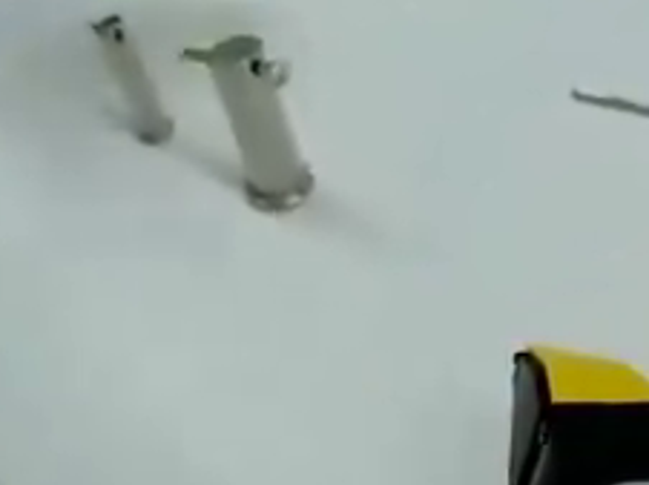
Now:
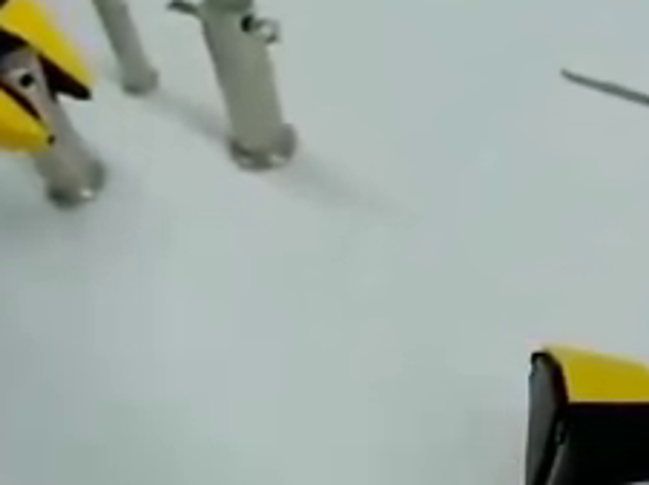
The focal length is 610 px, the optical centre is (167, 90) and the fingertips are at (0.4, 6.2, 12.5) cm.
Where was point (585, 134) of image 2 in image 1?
[592, 152]
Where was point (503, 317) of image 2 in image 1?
[511, 335]
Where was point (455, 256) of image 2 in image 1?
[466, 281]
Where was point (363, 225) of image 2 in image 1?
[373, 258]
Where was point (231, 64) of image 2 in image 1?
[243, 109]
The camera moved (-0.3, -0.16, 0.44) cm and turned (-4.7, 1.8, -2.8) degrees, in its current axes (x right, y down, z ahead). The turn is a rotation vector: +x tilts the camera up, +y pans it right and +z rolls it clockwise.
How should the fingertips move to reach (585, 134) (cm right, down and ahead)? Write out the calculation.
Same point in image 1: (592, 152)
Lens distortion: too large to triangulate
Depth ≈ 17.9 cm
Right of the camera ≈ 14.8 cm
Down from the camera ≈ 1.6 cm
From the fingertips = (right, down, depth) - fingertips = (14.8, 1.6, 17.9) - (0.4, 6.2, 12.5) = (14.4, -4.6, 5.4) cm
Between the fingers? no
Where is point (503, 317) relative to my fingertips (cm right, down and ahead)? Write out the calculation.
Same point in image 1: (511, 335)
Lens distortion: too large to triangulate
Depth ≈ 14.2 cm
Right of the camera ≈ 9.3 cm
Down from the camera ≈ 6.3 cm
From the fingertips = (right, down, depth) - fingertips = (9.3, 6.3, 14.2) - (0.4, 6.2, 12.5) = (8.9, 0.1, 1.7) cm
Between the fingers? no
